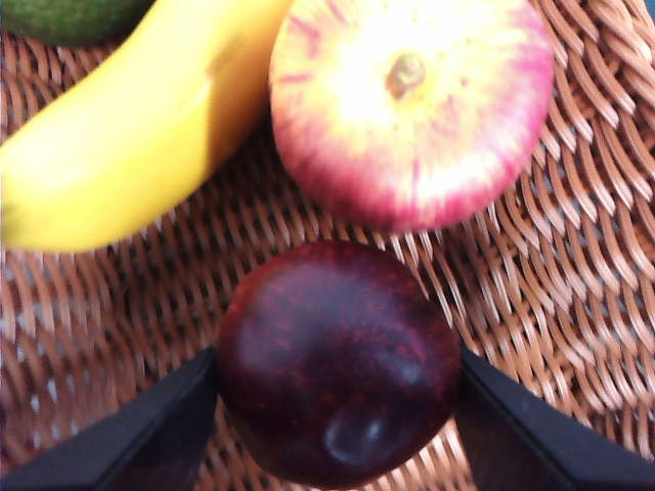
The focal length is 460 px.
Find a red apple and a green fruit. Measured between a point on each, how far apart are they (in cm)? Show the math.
Red apple: at (410, 102), depth ≈ 10.0 cm
Green fruit: at (59, 23), depth ≈ 13.3 cm
Difference across the image ≈ 10.0 cm
Depth difference = 13.3 - 10.0 = 3.3 cm
Total distance = sqrt(difference across the image^2 + depth difference^2) = sqrt(10.0^2 + 3.3^2) = 10.5 cm
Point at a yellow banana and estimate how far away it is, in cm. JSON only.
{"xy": [121, 147], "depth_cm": 11.0}
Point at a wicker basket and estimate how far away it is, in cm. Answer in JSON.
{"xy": [542, 281], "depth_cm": 15.3}
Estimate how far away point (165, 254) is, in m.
0.158
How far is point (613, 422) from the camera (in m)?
0.147
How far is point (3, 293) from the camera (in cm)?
12.0
